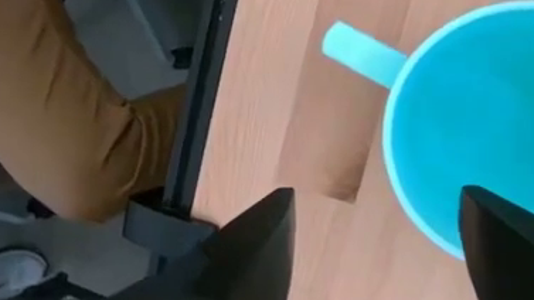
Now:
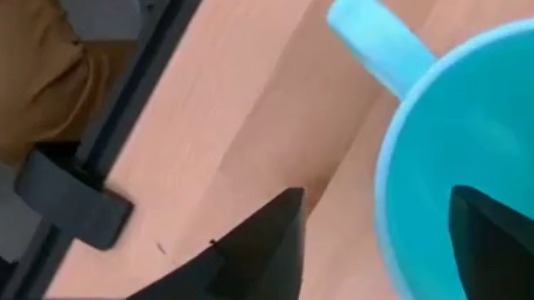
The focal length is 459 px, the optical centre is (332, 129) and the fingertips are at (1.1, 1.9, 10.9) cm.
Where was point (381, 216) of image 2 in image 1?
[399, 193]
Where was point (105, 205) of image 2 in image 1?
[197, 231]
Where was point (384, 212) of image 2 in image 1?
[401, 190]
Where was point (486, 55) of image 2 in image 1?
[448, 45]
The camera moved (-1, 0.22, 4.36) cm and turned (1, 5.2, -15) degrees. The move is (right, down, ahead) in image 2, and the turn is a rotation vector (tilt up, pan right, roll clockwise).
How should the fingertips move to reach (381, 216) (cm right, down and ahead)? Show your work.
In image 1: (399, 193)
Lens distortion: small
With the camera's turn undone = (399, 193) rotated by (-1, -5.2, 15) degrees = (338, 210)
Parallax in x = 338 - 381 = -43 px
Pixels from centre = 338 - 332 = 6 px
Depth = (focal length * move right - pixels from centre * move ahead) / parallax = (459 * (-1) - 6 * 4.36) / (-43) = (-459 - 26.16) / (-43) = -485.16 / (-43) = 11.3 cm
Right of the camera = (x - centre x) * depth / focal length = (381 - 332) * 11.3 / 459 = 1.2 cm
Down from the camera = (y - centre y) * depth / focal length = (216 - 129) * 11.3 / 459 = 2.1 cm
Offset = (right, down, depth) - fingertips = (1.2, 2.1, 11.3) - (1.1, 1.9, 10.9) = (0.1, 0.2, 0.4) cm
If I closed now, would that point be between the fingertips? yes
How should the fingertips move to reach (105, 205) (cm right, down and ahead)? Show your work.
In image 1: (197, 231)
Lens distortion: small
With the camera's turn undone = (197, 231) rotated by (-1, -5.2, 15) degrees = (126, 197)
Parallax in x = 126 - 105 = 21 px
Pixels from centre = 126 - 332 = -206 px
Depth = (focal length * move right - pixels from centre * move ahead) / parallax = (459 * (-1) - (-206) * 4.36) / 21 = (-459 - (-898.16)) / 21 = 439.16 / 21 = 20.9 cm
Right of the camera = (x - centre x) * depth / focal length = (105 - 332) * 20.9 / 459 = -10.3 cm
Down from the camera = (y - centre y) * depth / focal length = (205 - 129) * 20.9 / 459 = 3.5 cm
Offset = (right, down, depth) - fingertips = (-10.3, 3.5, 20.9) - (1.1, 1.9, 10.9) = (-11.4, 1.6, 10.0) cm
If I closed now, would that point be between the fingertips? no
